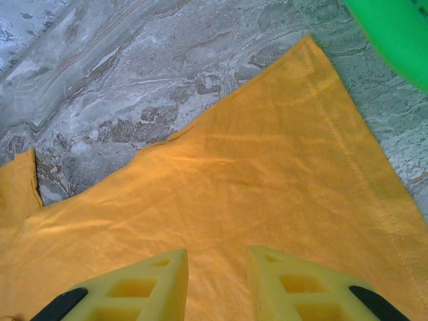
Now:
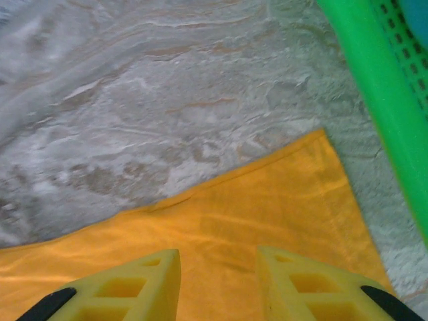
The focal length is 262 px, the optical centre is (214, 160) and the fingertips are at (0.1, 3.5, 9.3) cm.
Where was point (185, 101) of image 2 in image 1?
[188, 45]
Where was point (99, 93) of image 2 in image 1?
[119, 57]
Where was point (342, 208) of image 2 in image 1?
[336, 104]
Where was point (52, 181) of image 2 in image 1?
[85, 141]
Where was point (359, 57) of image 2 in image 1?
out of view
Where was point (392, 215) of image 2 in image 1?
[388, 101]
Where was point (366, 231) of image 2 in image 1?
[362, 123]
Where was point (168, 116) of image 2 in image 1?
[175, 61]
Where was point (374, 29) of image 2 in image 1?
out of view
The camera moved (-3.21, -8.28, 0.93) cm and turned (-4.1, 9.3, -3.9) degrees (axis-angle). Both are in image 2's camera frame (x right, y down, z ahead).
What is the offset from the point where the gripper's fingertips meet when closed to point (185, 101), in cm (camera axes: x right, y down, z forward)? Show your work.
In image 1: (188, 45)
Lens distortion: small
Without the rotation = (188, 45) rotated by (4.1, -9.3, 3.9) degrees = (151, 15)
Parallax in y = 15 - 101 = -86 px
Pixels from centre = 15 - 160 = -145 px
Depth = (focal length * move down - pixels from centre * move ahead) / parallax = (262 * (-8.28) - (-145) * 0.93) / (-86) = (-2169.36 - (-134.85)) / (-86) = -2034.51 / (-86) = 23.7 cm
Right of the camera = (x - centre x) * depth / focal length = (185 - 214) * 23.7 / 262 = -2.6 cm
Down from the camera = (y - centre y) * depth / focal length = (101 - 160) * 23.7 / 262 = -5.3 cm
Offset = (right, down, depth) - fingertips = (-2.6, -5.3, 23.7) - (0.1, 3.5, 9.3) = (-2.7, -8.8, 14.4) cm
Would closing now pinch that exact spot? no
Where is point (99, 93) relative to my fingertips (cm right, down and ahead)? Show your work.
In image 1: (119, 57)
Lens distortion: small
Without the rotation = (119, 57) rotated by (4.1, -9.3, 3.9) degrees = (72, 17)
Parallax in y = 17 - 93 = -76 px
Pixels from centre = 17 - 160 = -143 px
Depth = (focal length * move down - pixels from centre * move ahead) / parallax = (262 * (-8.28) - (-143) * 0.93) / (-76) = (-2169.36 - (-132.99)) / (-76) = -2036.37 / (-76) = 26.8 cm
Right of the camera ~ -11.9 cm
Down from the camera ~ -7.0 cm
Offset = (right, down, depth) - fingertips = (-11.9, -7.0, 26.8) - (0.1, 3.5, 9.3) = (-12.0, -10.5, 17.5) cm
Would closing now pinch that exact spot? no
